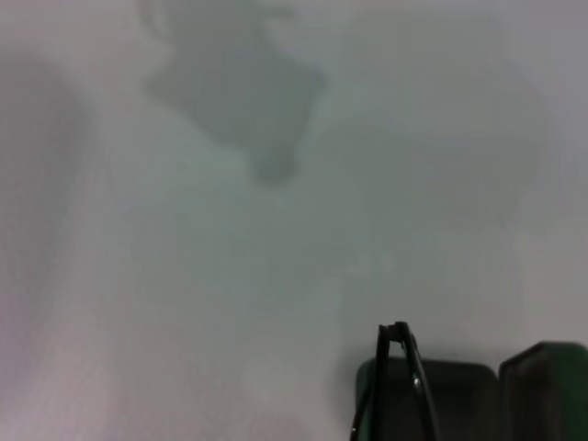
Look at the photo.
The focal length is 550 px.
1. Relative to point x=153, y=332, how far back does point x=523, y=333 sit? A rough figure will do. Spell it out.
Five centimetres
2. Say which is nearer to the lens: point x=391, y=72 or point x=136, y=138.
Point x=136, y=138
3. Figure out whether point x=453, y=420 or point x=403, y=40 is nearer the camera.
Point x=453, y=420
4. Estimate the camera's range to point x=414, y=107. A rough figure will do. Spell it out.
Thirty-five centimetres
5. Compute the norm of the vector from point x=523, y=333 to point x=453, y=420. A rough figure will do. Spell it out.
Eight centimetres
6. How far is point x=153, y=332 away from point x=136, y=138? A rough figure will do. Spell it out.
Ten centimetres
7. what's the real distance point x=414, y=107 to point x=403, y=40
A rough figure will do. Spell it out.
Five centimetres
